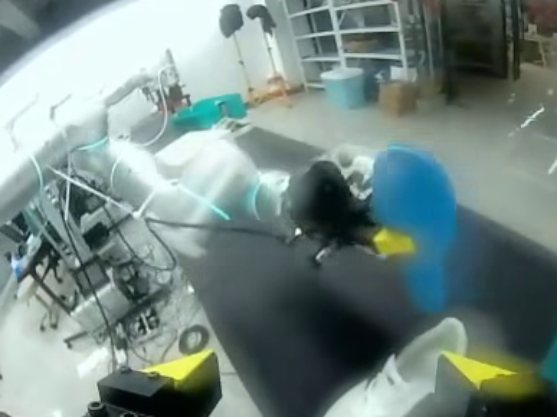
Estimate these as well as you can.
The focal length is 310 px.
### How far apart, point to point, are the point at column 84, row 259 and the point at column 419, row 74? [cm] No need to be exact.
381 centimetres

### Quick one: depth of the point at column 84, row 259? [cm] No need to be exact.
Close to 185 centimetres.

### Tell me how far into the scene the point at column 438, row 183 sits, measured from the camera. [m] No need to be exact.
That's 0.20 metres.

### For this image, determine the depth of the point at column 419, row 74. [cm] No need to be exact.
The point at column 419, row 74 sits about 309 centimetres away.

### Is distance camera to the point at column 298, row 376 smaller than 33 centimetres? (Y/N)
N

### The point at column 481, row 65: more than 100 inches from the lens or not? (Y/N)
Y

